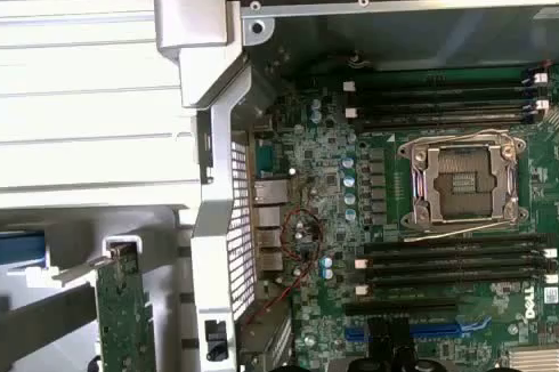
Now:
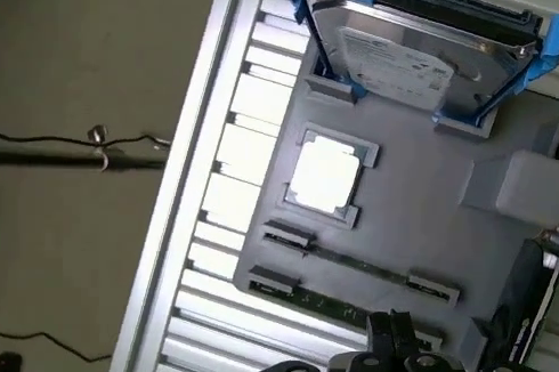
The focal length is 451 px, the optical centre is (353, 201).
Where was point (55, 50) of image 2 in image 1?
out of view
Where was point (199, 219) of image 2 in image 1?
out of view
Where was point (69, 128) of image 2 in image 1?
out of view
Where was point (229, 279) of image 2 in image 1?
out of view
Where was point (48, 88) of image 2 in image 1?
out of view
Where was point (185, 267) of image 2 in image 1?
out of view
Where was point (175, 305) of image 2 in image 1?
out of view
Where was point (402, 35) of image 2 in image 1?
out of view
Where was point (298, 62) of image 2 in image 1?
out of view
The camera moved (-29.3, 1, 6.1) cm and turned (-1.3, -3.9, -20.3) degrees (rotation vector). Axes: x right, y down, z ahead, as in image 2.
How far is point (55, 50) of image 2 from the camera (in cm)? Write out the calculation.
In image 1: out of view, so can't triangulate
Depth by eye ≈ 123.3 cm
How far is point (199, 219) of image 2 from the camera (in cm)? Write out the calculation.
In image 1: out of view, so can't triangulate
Depth by eye ≈ 35.2 cm
